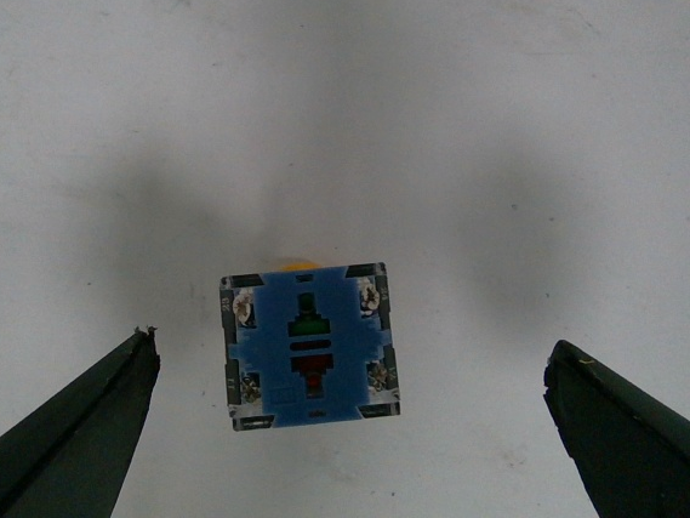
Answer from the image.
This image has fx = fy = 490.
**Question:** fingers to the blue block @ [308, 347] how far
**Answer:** 0.9 centimeters.

